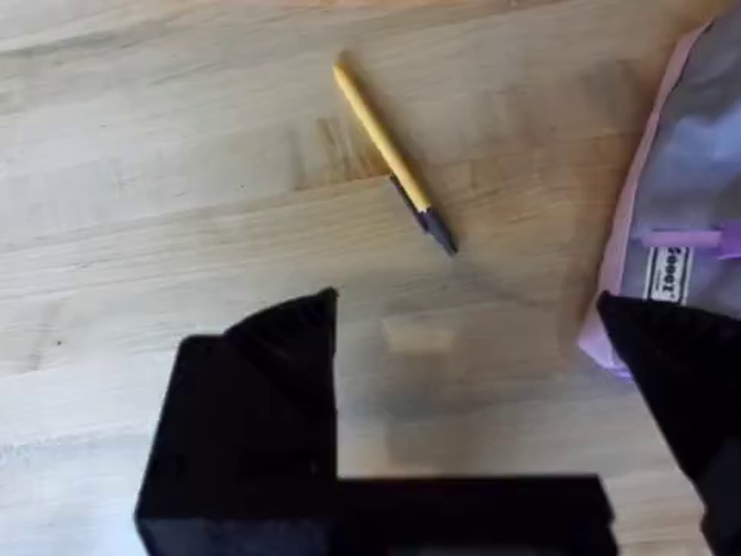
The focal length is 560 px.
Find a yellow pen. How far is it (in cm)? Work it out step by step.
Pixel: (389, 152)
Edges: (335, 64), (451, 254)
Size in pixels = √((451 - 335)² + (254 - 64)²) = 223 px
Real size ≈ 14.6 cm
Depth = focal length × real size / size in pixels = 560 × 14.6 / 223 = 36.7 cm
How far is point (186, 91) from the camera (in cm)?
39.0
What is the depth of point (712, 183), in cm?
29.0
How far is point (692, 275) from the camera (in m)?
0.290
